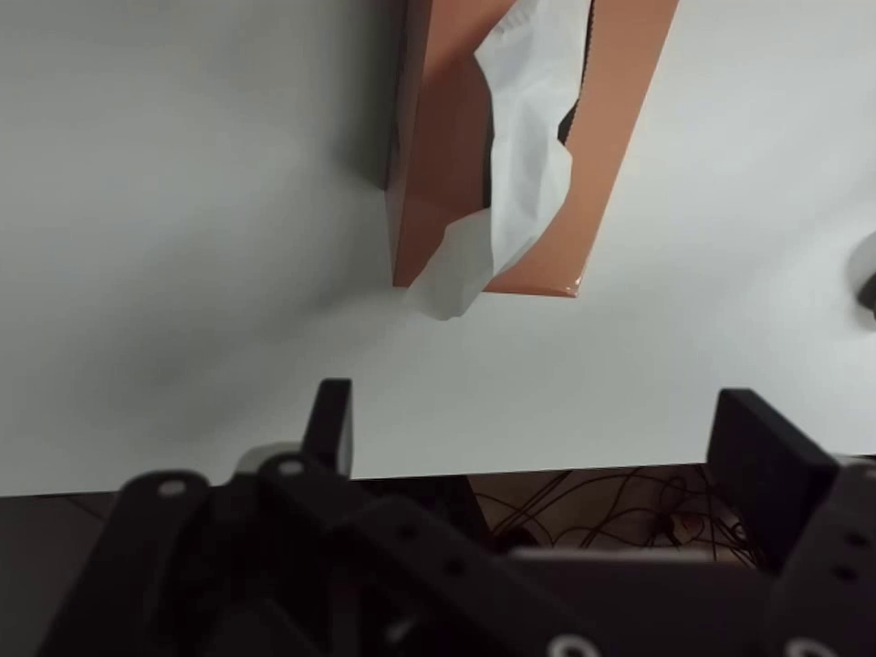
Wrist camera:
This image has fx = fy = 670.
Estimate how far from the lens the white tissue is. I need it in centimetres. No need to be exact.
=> 24
